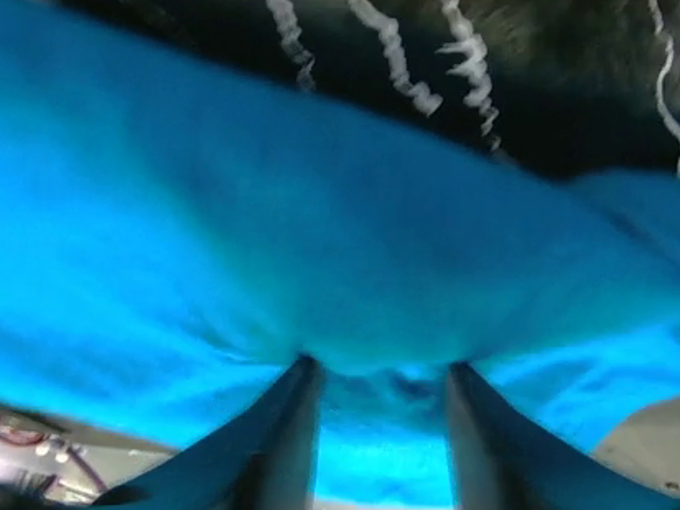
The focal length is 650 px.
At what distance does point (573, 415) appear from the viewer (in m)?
0.157

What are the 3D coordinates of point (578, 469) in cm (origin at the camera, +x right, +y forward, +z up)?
(3.1, 8.0, -2.8)

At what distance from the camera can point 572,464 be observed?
8.2 centimetres

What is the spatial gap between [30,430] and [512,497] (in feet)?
1.562

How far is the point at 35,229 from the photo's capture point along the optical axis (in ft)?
0.413

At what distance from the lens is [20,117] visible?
104 millimetres

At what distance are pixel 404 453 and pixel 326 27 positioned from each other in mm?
119

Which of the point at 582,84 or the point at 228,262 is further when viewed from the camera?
the point at 228,262

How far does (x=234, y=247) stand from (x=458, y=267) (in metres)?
0.039

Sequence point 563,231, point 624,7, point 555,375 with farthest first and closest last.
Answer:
point 555,375
point 563,231
point 624,7

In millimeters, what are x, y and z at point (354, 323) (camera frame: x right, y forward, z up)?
(3, 123, -13)

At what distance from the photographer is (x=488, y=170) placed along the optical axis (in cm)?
10.2

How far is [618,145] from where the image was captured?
0.330ft

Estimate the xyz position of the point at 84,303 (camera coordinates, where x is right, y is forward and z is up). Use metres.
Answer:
(-0.055, 0.143, -0.011)

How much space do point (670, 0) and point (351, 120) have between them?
0.047 m

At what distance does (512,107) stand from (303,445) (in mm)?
70

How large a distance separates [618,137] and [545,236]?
0.019m

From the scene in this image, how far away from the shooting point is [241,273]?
0.118 meters

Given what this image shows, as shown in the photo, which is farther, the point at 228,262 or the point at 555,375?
the point at 555,375

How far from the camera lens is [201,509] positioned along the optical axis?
64 mm

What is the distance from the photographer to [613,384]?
0.462 feet

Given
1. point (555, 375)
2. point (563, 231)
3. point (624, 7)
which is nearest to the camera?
point (624, 7)

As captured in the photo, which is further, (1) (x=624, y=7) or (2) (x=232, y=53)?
(2) (x=232, y=53)
